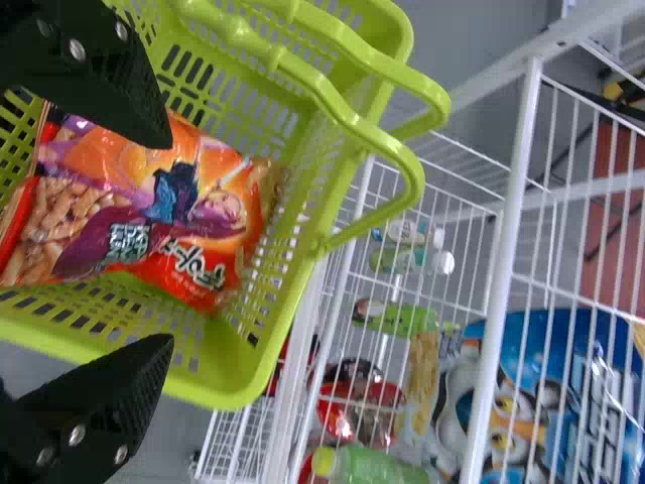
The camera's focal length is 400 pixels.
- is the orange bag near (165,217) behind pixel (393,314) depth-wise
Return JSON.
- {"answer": false}
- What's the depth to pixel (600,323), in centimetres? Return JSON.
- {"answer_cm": 38.6}
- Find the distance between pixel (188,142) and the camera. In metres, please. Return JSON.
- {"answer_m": 0.325}
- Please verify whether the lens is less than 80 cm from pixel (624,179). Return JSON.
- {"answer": true}
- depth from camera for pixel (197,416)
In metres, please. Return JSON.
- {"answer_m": 1.036}
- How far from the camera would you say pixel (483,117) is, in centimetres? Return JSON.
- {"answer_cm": 161.1}
